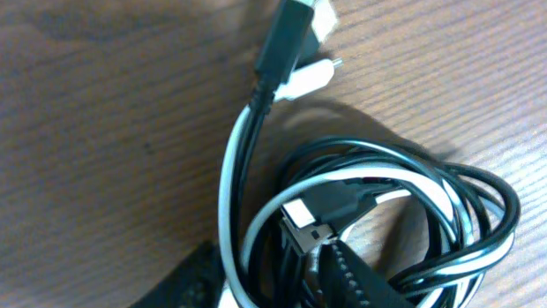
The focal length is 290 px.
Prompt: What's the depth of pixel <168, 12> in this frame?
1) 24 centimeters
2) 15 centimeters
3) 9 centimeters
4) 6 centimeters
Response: 3) 9 centimeters

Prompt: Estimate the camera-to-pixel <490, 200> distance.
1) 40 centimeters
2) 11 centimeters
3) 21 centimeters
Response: 2) 11 centimeters

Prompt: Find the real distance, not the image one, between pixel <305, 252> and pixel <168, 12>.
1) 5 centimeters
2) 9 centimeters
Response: 2) 9 centimeters

